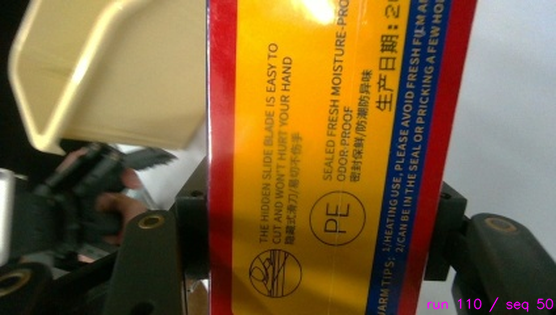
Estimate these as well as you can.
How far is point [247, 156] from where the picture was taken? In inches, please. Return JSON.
{"value_in": 2.6}
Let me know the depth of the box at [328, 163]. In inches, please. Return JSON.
{"value_in": 2.6}
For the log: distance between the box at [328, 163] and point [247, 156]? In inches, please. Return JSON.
{"value_in": 0.7}
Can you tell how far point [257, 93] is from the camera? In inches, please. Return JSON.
{"value_in": 2.4}
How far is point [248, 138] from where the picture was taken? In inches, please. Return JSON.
{"value_in": 2.5}
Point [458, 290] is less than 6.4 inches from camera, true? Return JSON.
{"value": true}
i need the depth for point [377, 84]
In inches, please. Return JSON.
{"value_in": 2.4}
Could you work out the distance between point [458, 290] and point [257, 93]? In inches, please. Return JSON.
{"value_in": 2.6}
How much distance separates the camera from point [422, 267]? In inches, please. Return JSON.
{"value_in": 2.8}
